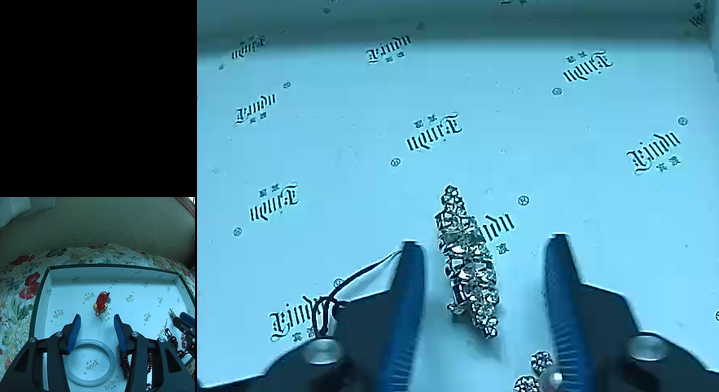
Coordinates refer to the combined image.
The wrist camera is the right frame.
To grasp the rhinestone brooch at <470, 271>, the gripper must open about 1.3 cm.
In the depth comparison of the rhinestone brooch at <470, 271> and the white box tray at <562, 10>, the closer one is the rhinestone brooch.
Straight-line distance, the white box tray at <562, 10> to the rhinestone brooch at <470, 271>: 10.9 cm.
